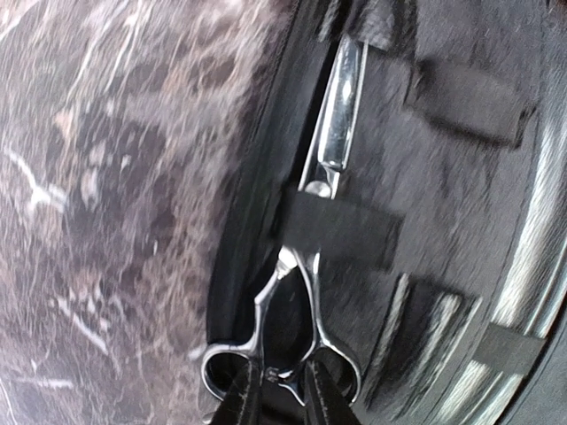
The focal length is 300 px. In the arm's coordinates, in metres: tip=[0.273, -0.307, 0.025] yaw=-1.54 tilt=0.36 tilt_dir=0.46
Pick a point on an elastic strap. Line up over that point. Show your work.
Elastic strap: pixel (341, 228)
Where the gripper would land: (288, 354)
Error right in the image ≈ 0.018 m
Error up in the image ≈ 0.049 m
Image right, in the arm's axes = (cos(yaw), sin(yaw)) = (cos(-1.54), sin(-1.54)) = (0.031, -1.000)
Image up, in the arm's axes = (-sin(yaw), cos(yaw)) = (1.000, 0.031)
Move = error right × image right + error up × image up = 0.018 × (0.031, -1.000) + 0.049 × (1.000, 0.031) = (0.050, -0.016) m
Goal = tip + move = (0.273, -0.307) + (0.050, -0.016) = (0.323, -0.323) m
Length of the move = √(0.050² + (-0.016)²) = 0.052 m
Already lined up (within 0.02 m)? 0.052 ≥ 0.02, so no
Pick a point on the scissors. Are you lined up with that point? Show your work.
Scissors: pixel (339, 106)
Where the gripper would land: (288, 354)
Error right in the image ≈ 0.018 m
Error up in the image ≈ 0.085 m
Image right, in the arm's axes = (cos(yaw), sin(yaw)) = (cos(-1.54), sin(-1.54)) = (0.031, -1.000)
Image up, in the arm's axes = (-sin(yaw), cos(yaw)) = (1.000, 0.031)
Move = error right × image right + error up × image up = 0.018 × (0.031, -1.000) + 0.085 × (1.000, 0.031) = (0.086, -0.015) m
Goal = tip + move = (0.273, -0.307) + (0.086, -0.015) = (0.359, -0.322) m
Length of the move = √(0.086² + (-0.015)²) = 0.087 m
Lined up (within 0.02 m)? 0.087 ≥ 0.02, so no
